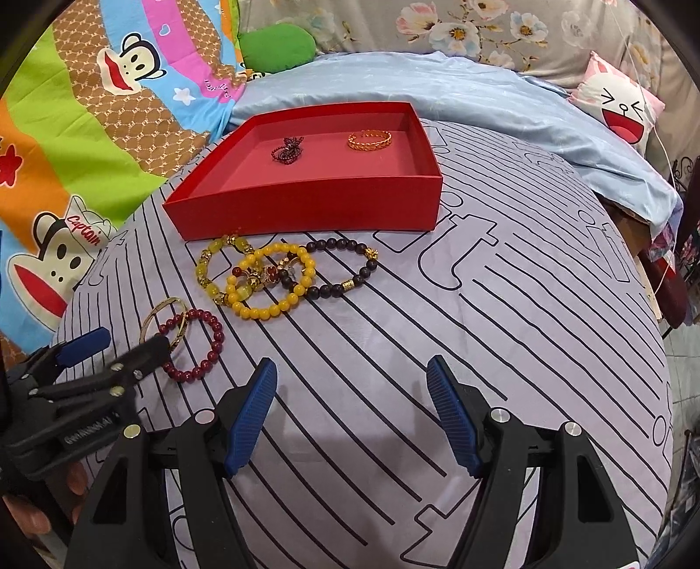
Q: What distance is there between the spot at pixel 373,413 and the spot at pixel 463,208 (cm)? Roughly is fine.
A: 19 cm
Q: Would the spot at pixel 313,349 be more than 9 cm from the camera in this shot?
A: yes
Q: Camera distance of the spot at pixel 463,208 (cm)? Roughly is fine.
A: 23 cm
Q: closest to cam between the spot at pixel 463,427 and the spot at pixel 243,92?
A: the spot at pixel 463,427
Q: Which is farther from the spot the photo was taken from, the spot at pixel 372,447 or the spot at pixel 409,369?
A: the spot at pixel 409,369
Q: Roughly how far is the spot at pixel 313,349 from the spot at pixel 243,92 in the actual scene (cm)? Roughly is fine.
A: 74 cm
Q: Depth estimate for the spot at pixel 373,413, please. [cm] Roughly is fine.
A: 14 cm
